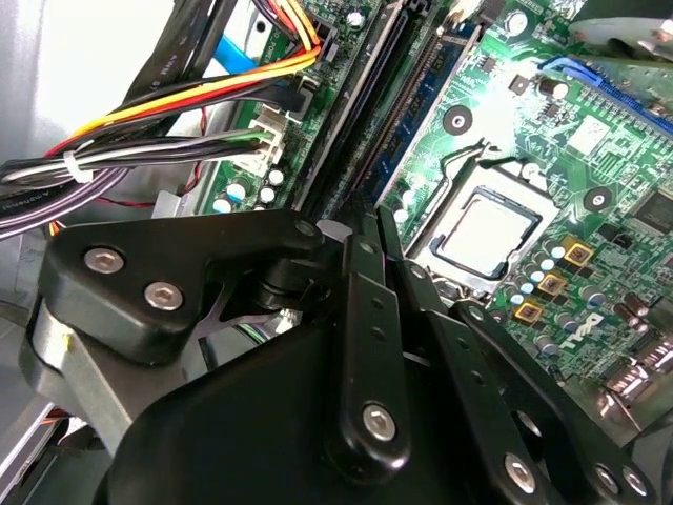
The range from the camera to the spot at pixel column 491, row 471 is 6.6 cm.
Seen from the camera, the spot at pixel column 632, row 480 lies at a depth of 8.2 cm.
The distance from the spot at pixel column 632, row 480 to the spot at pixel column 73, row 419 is 18.6 cm.
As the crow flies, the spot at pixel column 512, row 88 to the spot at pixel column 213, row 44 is 11.3 cm.
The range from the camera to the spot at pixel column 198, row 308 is 7.6 cm.
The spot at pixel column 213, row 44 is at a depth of 11.4 cm.
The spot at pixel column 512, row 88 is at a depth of 16.1 cm.
